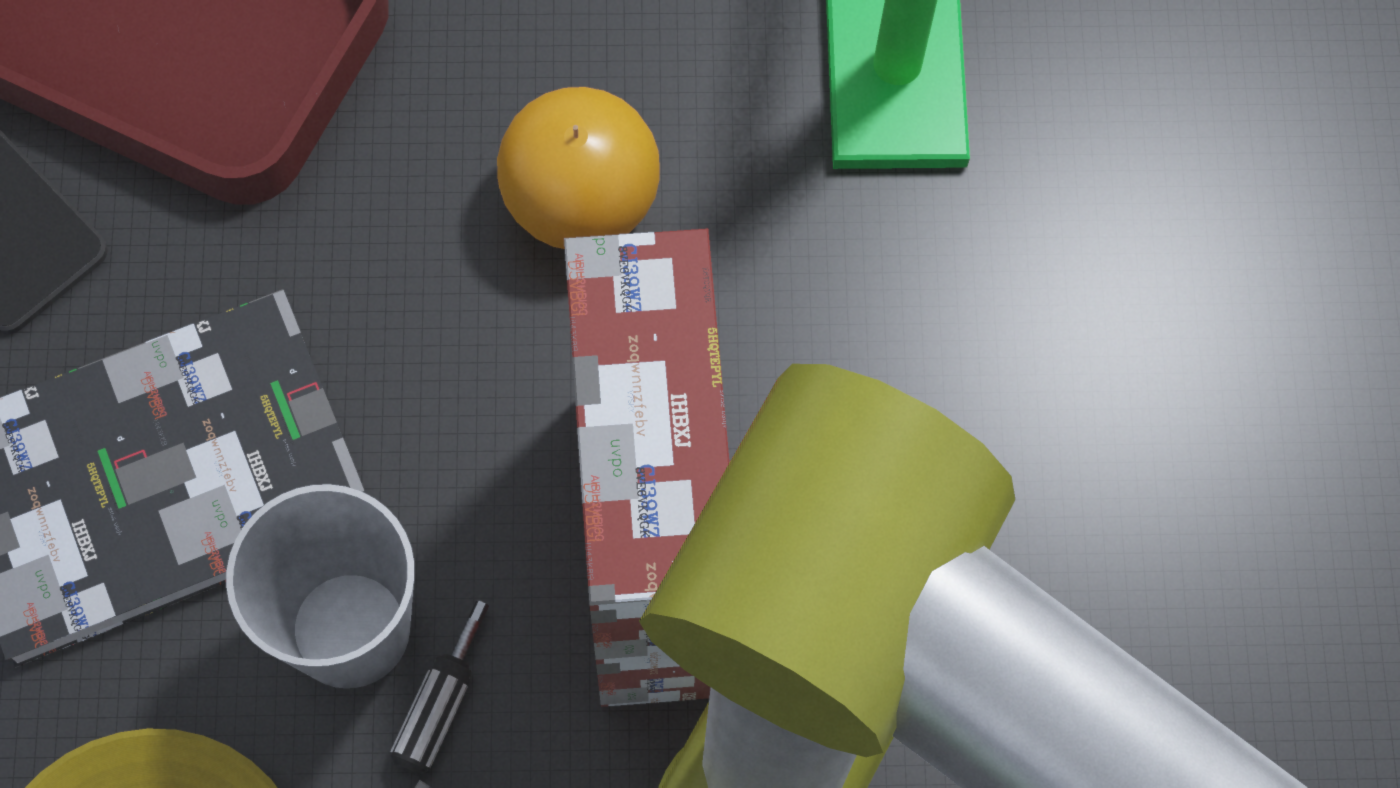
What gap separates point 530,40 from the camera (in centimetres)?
125.8

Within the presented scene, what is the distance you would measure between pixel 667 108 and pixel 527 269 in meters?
0.119

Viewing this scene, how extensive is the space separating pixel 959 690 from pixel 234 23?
0.767m

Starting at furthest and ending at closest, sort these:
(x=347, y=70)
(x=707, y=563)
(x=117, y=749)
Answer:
(x=347, y=70) → (x=117, y=749) → (x=707, y=563)

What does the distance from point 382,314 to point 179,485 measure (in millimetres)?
138

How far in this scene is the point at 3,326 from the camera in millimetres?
1190

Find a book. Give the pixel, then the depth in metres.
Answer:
(153, 472), 1.155 metres

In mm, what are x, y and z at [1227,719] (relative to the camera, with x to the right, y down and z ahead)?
(260, 160, 1142)

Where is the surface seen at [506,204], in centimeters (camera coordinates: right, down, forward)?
(-9.9, -9.7, 118.5)

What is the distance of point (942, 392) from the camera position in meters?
1.195

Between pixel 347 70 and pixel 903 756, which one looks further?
pixel 347 70

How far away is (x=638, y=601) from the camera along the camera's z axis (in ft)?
3.102

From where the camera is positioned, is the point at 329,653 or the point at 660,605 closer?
the point at 660,605

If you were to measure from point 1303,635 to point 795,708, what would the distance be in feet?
1.929

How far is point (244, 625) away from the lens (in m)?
1.039

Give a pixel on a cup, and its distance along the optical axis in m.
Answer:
[325, 584], 1.152 m

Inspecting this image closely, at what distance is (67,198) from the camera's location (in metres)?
1.223

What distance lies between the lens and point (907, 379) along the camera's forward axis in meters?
1.197

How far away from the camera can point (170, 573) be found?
113.8 cm
